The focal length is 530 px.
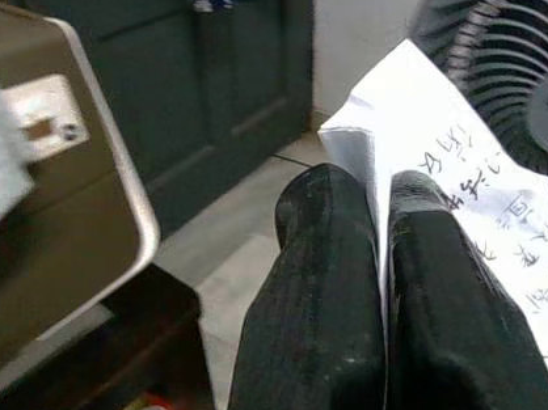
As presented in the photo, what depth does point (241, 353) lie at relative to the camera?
6.4 cm

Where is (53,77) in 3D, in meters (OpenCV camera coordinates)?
(-0.152, -0.088, 0.379)

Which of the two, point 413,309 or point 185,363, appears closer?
point 413,309

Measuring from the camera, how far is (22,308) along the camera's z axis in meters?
0.380

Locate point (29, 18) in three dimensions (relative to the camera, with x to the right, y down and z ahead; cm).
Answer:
(-17.7, -13.6, 39.8)

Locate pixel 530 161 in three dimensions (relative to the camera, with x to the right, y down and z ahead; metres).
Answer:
(0.177, -0.030, 0.357)

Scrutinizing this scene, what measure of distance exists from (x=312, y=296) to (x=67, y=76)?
14.64 inches

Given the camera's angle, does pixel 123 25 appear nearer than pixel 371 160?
No

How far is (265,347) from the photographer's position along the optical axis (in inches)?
2.44

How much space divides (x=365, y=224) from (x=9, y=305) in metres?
0.356

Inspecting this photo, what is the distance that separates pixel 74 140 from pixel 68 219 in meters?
0.056

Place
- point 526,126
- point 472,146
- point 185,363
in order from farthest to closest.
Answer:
point 185,363 → point 526,126 → point 472,146

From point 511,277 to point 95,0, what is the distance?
95.3cm

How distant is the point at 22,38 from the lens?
1.212ft

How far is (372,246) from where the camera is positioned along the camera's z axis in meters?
0.071

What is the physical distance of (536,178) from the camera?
123mm

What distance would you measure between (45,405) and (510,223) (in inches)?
17.76

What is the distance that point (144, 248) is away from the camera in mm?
454

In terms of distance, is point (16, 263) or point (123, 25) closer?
point (16, 263)

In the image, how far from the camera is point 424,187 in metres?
0.091

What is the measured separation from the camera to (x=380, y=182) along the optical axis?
0.080 meters

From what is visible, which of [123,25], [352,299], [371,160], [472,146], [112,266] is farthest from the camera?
[123,25]

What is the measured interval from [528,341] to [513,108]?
0.328 m
